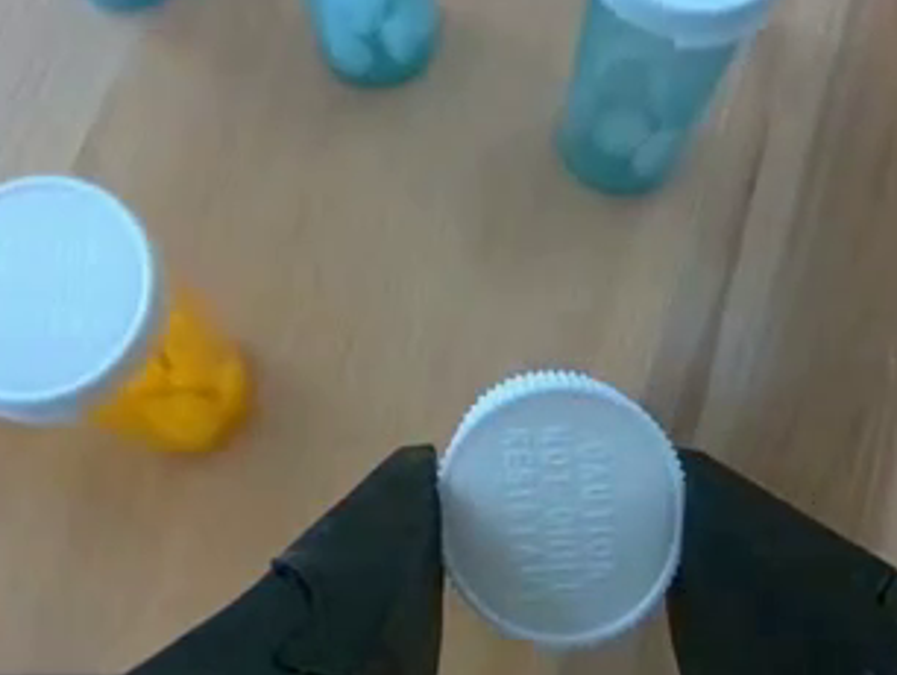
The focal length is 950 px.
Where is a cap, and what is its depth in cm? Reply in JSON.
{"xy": [564, 471], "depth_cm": 9.5}
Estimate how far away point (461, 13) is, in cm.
17.7
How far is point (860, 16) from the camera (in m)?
0.23
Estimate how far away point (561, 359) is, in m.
0.16
